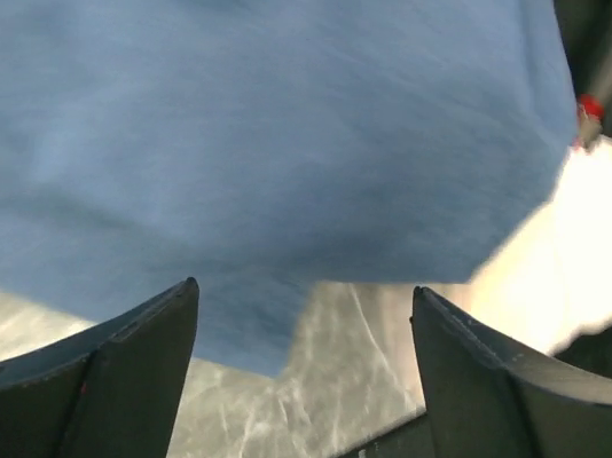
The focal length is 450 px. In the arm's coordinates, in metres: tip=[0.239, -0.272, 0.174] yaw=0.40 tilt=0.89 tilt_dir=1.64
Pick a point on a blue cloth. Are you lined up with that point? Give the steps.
Blue cloth: at (261, 129)
Going straight down, the gripper lands at: (224, 254)
Offset right in the image: about 0.023 m
Offset up in the image: about 0.083 m
Image right, in the arm's axes = (cos(yaw), sin(yaw)) = (cos(0.40), sin(0.40)) = (0.921, 0.389)
Image up, in the arm's axes = (-sin(yaw), cos(yaw)) = (-0.389, 0.921)
Move = offset right * image right + offset up * image up = 0.023 * (0.921, 0.389) + 0.083 * (-0.389, 0.921) = (-0.011, 0.085) m
Goal = tip + move = (0.239, -0.272) + (-0.011, 0.085) = (0.228, -0.187) m
Length of the move = sqrt((-0.011)^2 + 0.085^2) = 0.086 m
Lined up (within 0.02 m)? 0.086 >= 0.02, so no
